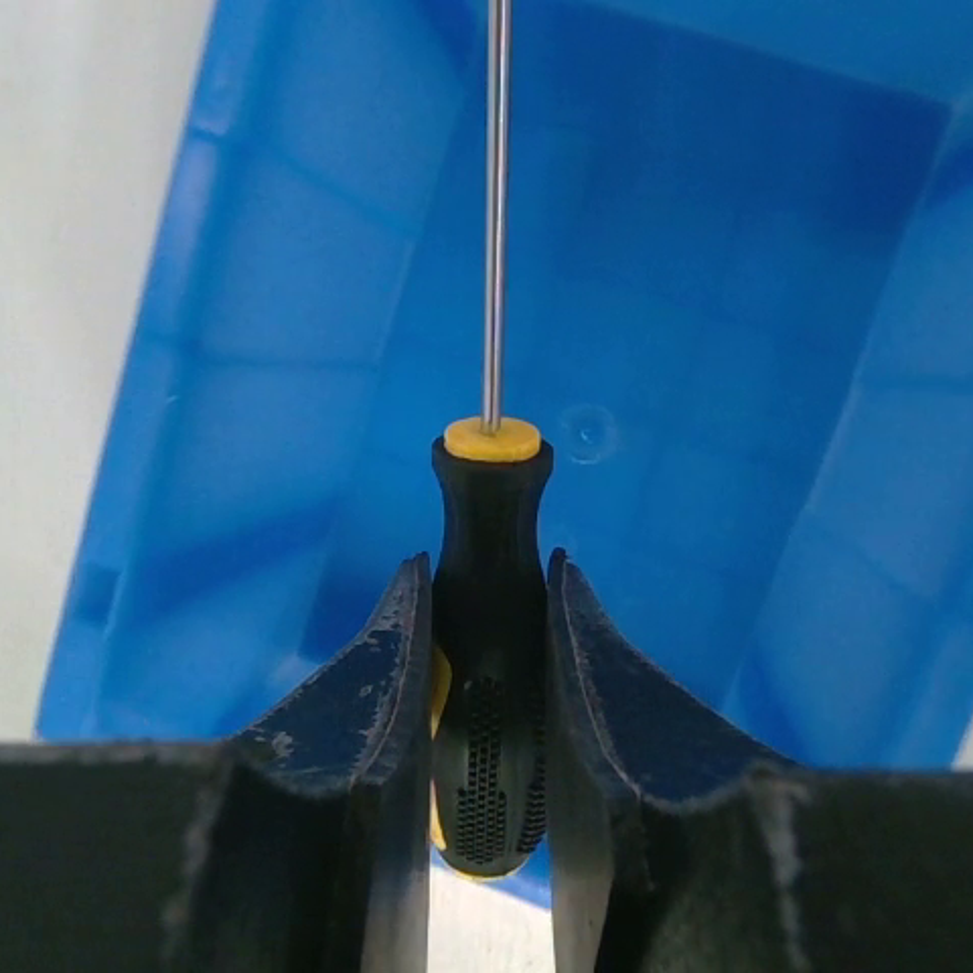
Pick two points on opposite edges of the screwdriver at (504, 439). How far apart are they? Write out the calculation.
True span ~ 1.5 cm
Endpoints: (438, 439), (542, 439)
Apparent span = 542 - 438 = 104 px
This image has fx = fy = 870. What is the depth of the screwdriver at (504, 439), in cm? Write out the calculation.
Distance from the camera = focal length * true span / apparent span = 870 * 1.5 / 104 = 12.5 cm
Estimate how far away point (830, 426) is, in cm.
23.9
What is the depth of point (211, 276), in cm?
15.1
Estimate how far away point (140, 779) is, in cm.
3.3
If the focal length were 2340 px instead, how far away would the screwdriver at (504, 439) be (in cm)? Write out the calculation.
Distance from the camera = focal length * true span / apparent span = 2340 * 1.5 / 104 = 33.8 cm
